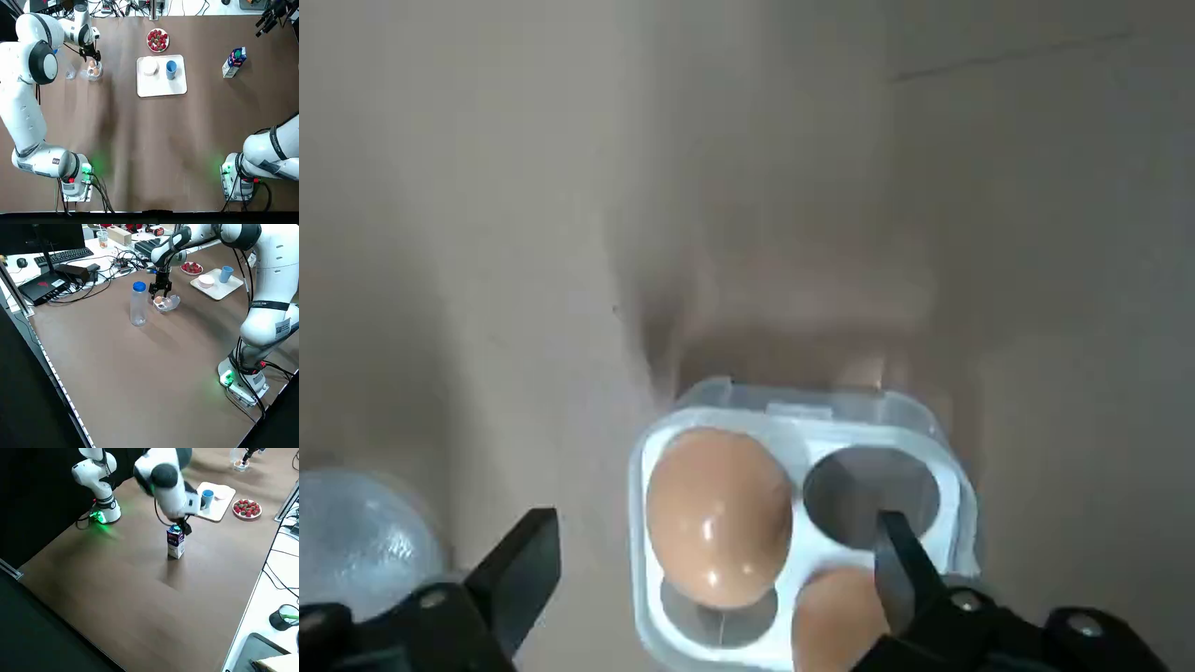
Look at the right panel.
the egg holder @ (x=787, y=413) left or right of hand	Right
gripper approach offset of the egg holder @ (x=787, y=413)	12 millimetres
